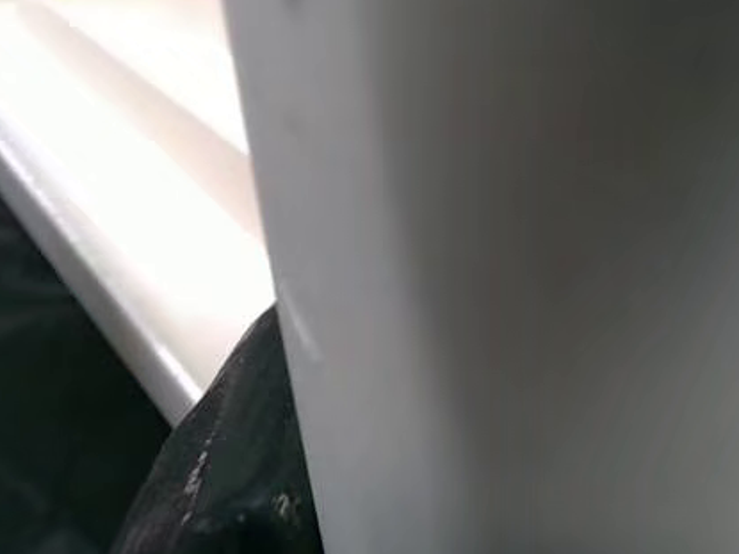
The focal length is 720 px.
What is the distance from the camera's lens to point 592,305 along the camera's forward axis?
5.4 centimetres

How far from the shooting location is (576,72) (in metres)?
0.042

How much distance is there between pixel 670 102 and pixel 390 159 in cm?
2.2

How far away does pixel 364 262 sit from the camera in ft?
0.199

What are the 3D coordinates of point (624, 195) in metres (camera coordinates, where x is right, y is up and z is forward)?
(0.017, 0.005, 0.046)

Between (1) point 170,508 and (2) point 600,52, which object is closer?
(2) point 600,52

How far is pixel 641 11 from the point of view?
0.039 m

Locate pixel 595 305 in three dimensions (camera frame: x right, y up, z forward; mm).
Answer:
(17, -2, 55)

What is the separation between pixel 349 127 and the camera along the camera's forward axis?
6.8cm

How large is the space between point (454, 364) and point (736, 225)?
0.080ft

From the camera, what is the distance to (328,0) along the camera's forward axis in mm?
77

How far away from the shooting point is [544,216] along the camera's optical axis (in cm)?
4.6

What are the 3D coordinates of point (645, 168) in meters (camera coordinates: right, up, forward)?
(0.018, 0.007, 0.045)

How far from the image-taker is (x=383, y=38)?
6.0 cm

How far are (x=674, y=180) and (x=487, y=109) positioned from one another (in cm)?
1.4

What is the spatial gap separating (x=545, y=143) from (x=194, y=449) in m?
0.040

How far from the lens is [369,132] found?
61 mm

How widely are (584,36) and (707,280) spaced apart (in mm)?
26

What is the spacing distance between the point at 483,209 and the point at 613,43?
14 mm
